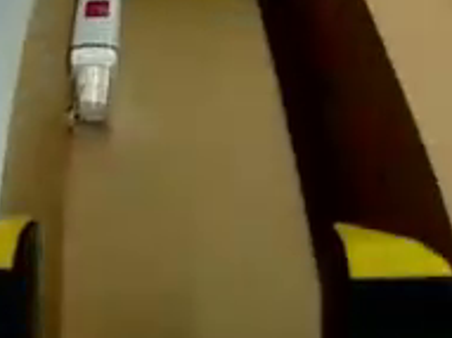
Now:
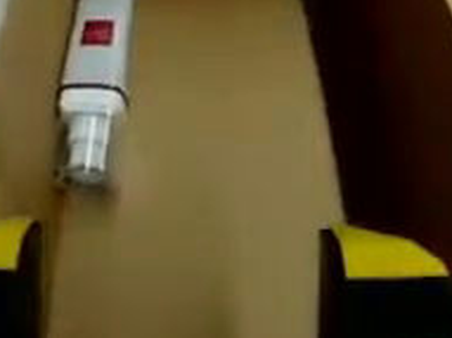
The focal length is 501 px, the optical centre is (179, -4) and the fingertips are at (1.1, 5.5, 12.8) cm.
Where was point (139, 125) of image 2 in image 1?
[129, 81]
